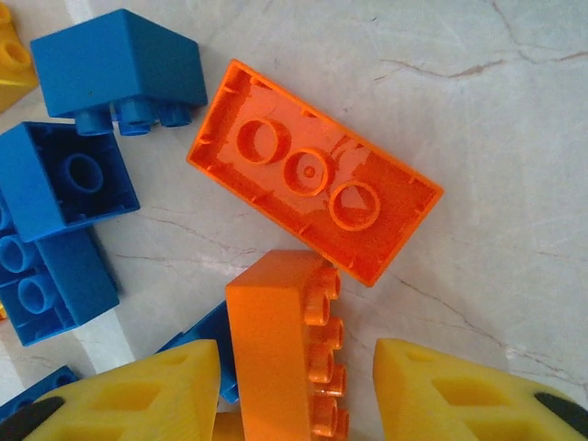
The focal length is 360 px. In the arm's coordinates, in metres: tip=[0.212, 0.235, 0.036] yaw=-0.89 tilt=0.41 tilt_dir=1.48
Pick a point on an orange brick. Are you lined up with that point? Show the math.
Orange brick: pixel (271, 331)
Going straight down, the gripper lands at: (295, 357)
Gap right in the image ≈ -0.003 m
Gap up in the image ≈ 0.010 m
Image right, in the arm's axes = (cos(yaw), sin(yaw)) = (cos(-0.89), sin(-0.89)) = (0.629, -0.777)
Image up, in the arm's axes = (-sin(yaw), cos(yaw)) = (0.777, 0.629)
Move = gap right × image right + gap up × image up = -0.003 × (0.629, -0.777) + 0.010 × (0.777, 0.629) = (0.006, 0.009) m
Goal = tip + move = (0.212, 0.235) + (0.006, 0.009) = (0.218, 0.244) m
Length of the move = √(0.006² + 0.009²) = 0.011 m
Lined up (within 0.02 m)? 0.011 < 0.02, so yes
